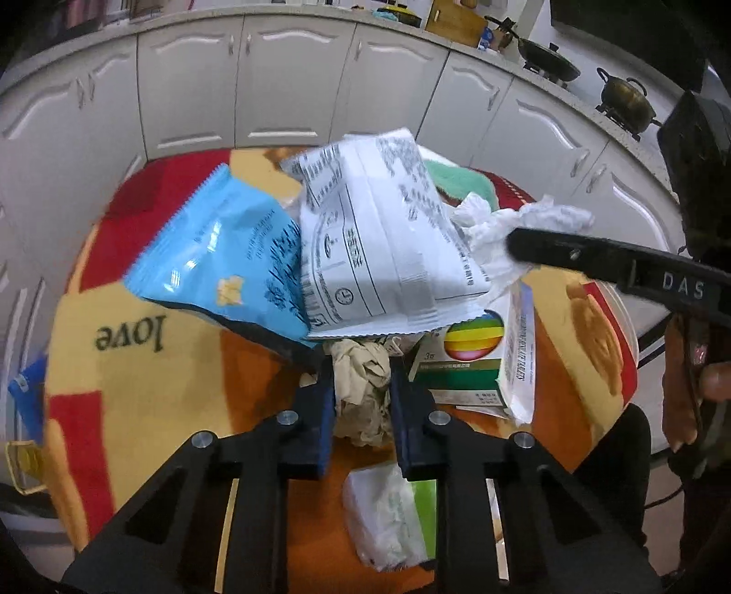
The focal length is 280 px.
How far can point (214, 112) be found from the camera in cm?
91.4

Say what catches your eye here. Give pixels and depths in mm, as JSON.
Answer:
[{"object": "crumpled brown paper ball", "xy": [361, 393], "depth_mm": 105}, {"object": "white printed bag", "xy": [379, 238], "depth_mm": 109}, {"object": "green-white pack", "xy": [389, 512], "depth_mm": 99}, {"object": "tissue", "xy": [526, 220], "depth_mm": 129}, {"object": "blue snack bag", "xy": [219, 261], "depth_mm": 93}, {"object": "tablet box", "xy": [471, 361], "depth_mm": 124}]

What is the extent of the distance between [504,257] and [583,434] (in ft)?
0.572

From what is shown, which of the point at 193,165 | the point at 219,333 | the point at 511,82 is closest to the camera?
the point at 219,333

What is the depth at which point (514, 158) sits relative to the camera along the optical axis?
79.9 cm

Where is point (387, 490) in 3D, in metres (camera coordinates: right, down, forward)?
(0.012, 0.087, 0.106)

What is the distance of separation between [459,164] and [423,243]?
119.4 cm

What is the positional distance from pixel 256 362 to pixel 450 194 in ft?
0.620

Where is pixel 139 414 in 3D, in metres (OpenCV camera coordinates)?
(-0.122, 0.064, 0.108)

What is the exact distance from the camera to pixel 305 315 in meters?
0.123

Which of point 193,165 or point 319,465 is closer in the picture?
point 319,465

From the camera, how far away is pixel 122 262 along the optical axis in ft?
0.510

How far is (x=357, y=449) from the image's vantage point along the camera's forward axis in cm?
12.9

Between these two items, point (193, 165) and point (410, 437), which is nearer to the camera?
point (410, 437)

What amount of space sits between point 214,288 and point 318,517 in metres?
0.114

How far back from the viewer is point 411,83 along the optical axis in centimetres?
105.1

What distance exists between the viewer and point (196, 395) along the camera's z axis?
12.6 cm

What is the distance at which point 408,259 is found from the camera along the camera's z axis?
0.351ft
